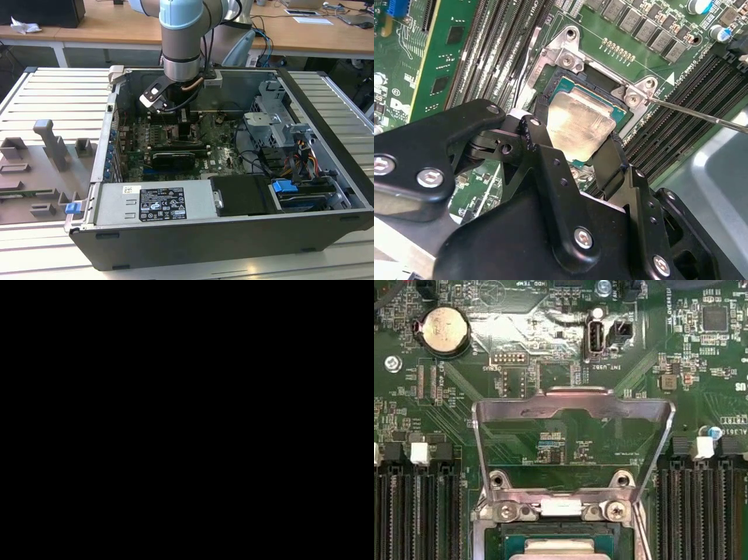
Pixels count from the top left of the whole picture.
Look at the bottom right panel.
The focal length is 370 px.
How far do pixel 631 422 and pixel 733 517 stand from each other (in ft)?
0.197

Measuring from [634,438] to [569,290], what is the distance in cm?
7.4

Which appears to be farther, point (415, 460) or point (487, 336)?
point (487, 336)

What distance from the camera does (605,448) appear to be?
167 mm

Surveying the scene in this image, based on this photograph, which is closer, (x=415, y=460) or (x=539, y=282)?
(x=415, y=460)

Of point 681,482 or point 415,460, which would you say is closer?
point 415,460

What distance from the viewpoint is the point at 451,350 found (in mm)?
160

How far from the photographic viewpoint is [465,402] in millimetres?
164

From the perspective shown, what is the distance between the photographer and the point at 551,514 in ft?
0.519

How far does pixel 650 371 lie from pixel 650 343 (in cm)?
1.3

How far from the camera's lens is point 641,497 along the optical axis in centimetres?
16.8

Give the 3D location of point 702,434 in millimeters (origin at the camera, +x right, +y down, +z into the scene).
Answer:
(64, 7, 172)

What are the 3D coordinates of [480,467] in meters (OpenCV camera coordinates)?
(-0.035, 0.021, 0.160)

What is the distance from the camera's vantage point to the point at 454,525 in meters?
0.156

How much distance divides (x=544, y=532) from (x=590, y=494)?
1.01 inches

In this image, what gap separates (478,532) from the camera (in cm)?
15.7

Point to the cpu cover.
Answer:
(574, 398)

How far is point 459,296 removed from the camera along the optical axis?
0.551 feet
